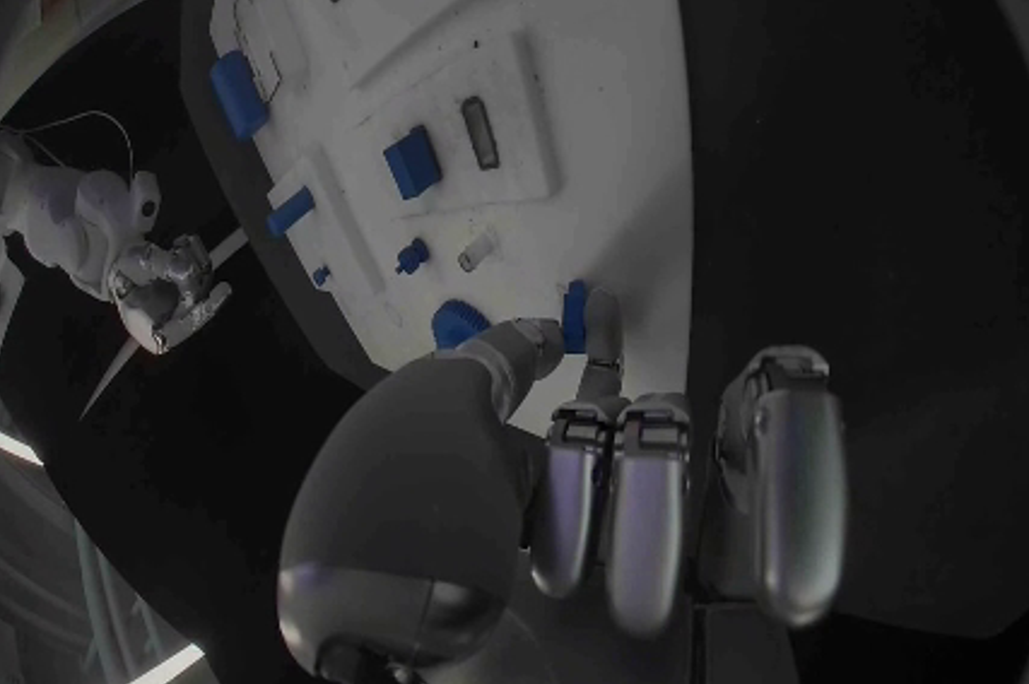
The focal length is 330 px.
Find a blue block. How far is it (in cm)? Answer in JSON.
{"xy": [413, 164], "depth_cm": 12.9}
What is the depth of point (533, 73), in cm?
9.7
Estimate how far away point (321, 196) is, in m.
0.209
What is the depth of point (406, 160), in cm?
12.6
